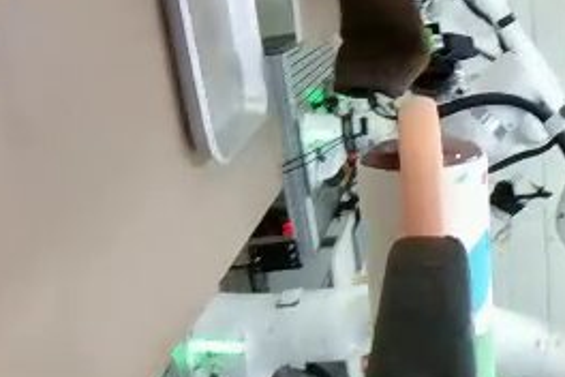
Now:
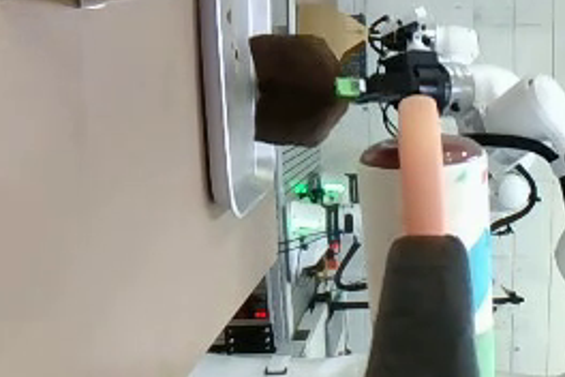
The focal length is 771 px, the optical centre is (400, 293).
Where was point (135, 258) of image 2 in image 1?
[104, 235]
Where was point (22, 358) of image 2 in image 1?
out of view
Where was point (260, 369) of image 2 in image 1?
[272, 304]
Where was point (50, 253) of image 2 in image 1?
out of view
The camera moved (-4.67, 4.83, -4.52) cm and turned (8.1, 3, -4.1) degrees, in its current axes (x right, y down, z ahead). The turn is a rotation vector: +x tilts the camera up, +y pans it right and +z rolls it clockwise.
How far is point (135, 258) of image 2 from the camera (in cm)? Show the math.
In image 1: (104, 235)
Lens distortion: too large to triangulate
Estimated depth ~ 62.9 cm
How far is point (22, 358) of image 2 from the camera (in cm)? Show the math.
In image 1: out of view, so can't triangulate
Estimated depth ~ 42.7 cm
